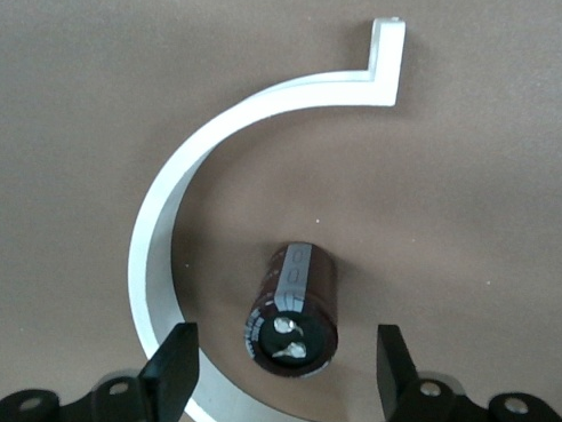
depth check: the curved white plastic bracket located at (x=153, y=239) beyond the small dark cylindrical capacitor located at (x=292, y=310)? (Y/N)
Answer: Y
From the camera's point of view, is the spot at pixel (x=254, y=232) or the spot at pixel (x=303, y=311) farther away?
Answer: the spot at pixel (x=254, y=232)
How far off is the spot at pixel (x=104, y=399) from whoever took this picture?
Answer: 11.4 cm
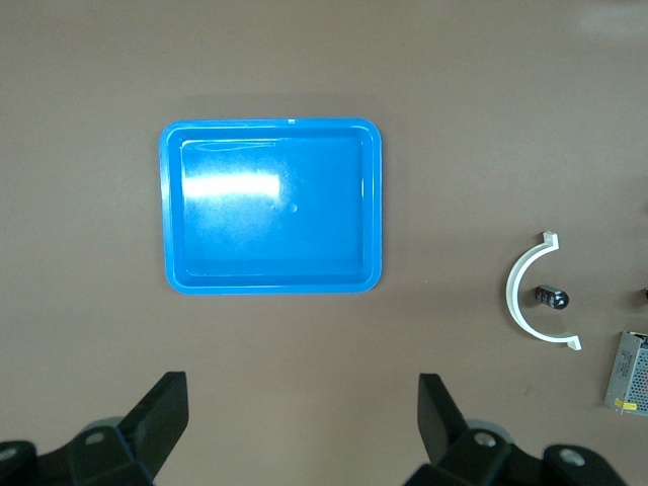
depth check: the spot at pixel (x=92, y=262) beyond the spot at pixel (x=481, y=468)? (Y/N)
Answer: Y
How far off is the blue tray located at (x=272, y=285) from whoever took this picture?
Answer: 60.8 cm
